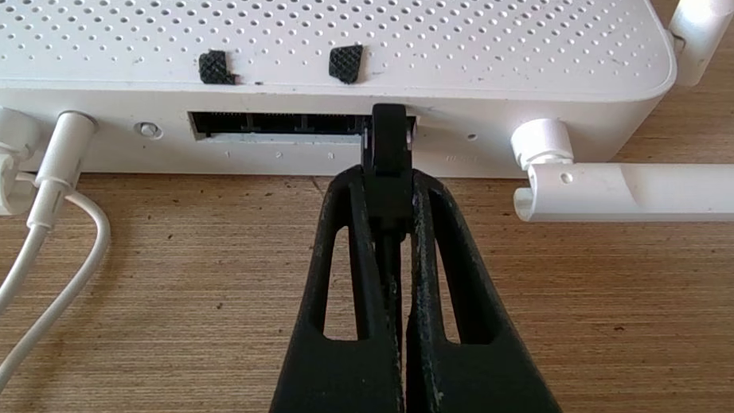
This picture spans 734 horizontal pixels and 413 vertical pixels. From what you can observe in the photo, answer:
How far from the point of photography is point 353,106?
120 mm

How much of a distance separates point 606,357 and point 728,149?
0.284 feet

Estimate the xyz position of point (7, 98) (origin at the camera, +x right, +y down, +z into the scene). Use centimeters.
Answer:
(-8.2, -2.5, 11.3)

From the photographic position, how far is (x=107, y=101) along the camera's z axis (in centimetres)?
11.5

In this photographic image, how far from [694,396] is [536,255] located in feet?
0.153

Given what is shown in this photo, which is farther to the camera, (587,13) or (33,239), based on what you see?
(587,13)

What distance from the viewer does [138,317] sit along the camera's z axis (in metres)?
0.121

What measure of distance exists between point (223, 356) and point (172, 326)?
0.015 meters

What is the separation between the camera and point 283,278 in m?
0.129

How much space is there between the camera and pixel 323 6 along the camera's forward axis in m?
0.127

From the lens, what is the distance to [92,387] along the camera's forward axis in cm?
11.2

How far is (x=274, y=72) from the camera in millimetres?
117

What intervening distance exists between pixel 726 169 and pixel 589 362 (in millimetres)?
56

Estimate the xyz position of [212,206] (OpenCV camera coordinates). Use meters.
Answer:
(-0.042, 0.000, 0.138)

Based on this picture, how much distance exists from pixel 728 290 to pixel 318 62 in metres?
0.119

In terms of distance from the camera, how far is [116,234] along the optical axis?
132mm

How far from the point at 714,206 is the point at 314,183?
98 millimetres

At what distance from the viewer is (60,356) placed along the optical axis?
0.115 m

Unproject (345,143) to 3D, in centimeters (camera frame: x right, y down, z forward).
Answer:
(-0.6, -1.6, 13.3)
